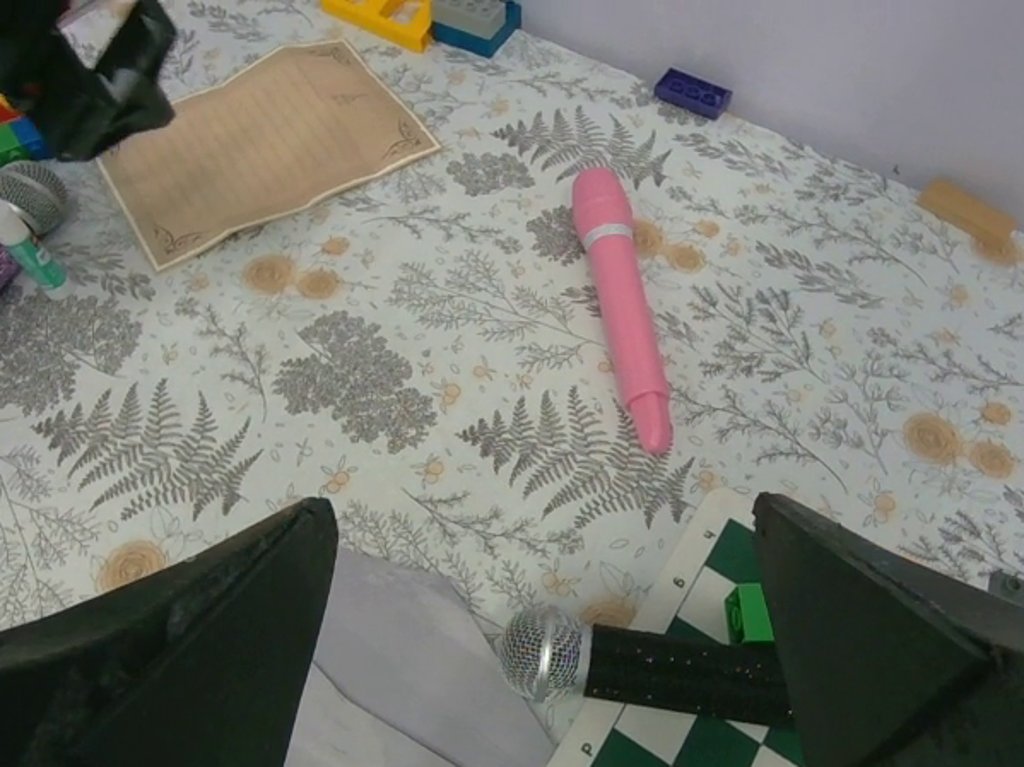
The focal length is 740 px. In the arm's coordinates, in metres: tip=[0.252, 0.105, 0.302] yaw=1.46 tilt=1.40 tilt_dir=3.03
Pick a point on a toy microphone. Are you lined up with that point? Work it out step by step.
Toy microphone: at (597, 195)
Going straight down, the gripper lands at: (542, 720)
Error right in the image ≈ 0.041 m
Error up in the image ≈ 0.364 m
Image right, in the arm's axes = (cos(yaw), sin(yaw)) = (cos(1.46), sin(1.46)) = (0.111, 0.994)
Image up, in the arm's axes = (-sin(yaw), cos(yaw)) = (-0.994, 0.111)
Move = error right × image right + error up × image up = 0.041 × (0.111, 0.994) + 0.364 × (-0.994, 0.111) = (-0.357, 0.081) m
New position = tip + move = (0.252, 0.105) + (-0.357, 0.081) = (-0.105, 0.186) m
Distance to move = √((-0.357)² + 0.081²) = 0.366 m
Lined up (within 0.02 m)? 0.366 ≥ 0.02, so no
